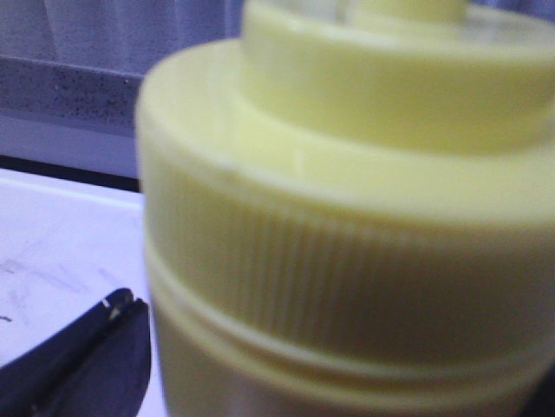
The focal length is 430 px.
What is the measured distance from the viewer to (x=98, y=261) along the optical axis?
266 millimetres

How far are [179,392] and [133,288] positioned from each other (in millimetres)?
69

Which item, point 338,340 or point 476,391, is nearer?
point 476,391

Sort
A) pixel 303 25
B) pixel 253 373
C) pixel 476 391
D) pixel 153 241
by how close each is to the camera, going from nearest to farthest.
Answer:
pixel 476 391
pixel 253 373
pixel 153 241
pixel 303 25

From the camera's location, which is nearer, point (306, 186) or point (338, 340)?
point (338, 340)

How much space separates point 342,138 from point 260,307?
0.439 feet

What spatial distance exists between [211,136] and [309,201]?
0.089m

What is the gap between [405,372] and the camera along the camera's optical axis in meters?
0.129

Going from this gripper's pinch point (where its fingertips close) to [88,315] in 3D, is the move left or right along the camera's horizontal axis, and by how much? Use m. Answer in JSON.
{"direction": "left", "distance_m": 0.044}

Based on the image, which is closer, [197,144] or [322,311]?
[322,311]

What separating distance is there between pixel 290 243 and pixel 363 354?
0.046m

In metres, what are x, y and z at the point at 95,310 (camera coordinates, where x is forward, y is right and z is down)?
(0.098, -0.041, 0.025)

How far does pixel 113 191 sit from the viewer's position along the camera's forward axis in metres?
0.334

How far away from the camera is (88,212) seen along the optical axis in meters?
0.308

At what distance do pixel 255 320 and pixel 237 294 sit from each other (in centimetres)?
1.4

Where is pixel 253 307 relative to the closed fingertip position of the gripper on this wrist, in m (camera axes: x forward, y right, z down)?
(0.052, -0.011, 0.011)

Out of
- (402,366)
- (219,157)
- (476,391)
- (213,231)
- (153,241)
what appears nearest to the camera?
(476,391)

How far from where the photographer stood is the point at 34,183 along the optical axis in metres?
0.335

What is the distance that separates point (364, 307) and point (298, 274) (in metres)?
0.027

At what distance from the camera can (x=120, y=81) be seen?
0.923ft

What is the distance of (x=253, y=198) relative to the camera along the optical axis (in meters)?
0.176

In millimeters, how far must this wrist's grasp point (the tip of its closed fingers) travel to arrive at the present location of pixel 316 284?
36

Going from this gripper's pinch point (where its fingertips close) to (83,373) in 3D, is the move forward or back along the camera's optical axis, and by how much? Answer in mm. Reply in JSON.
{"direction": "back", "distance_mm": 32}

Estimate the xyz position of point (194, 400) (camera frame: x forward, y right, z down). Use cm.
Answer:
(19.3, -3.6, 9.1)

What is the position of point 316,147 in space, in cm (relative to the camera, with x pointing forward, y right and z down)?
(24.8, 2.4, -3.0)

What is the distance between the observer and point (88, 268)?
0.260 meters

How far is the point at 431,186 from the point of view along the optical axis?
21.8 centimetres
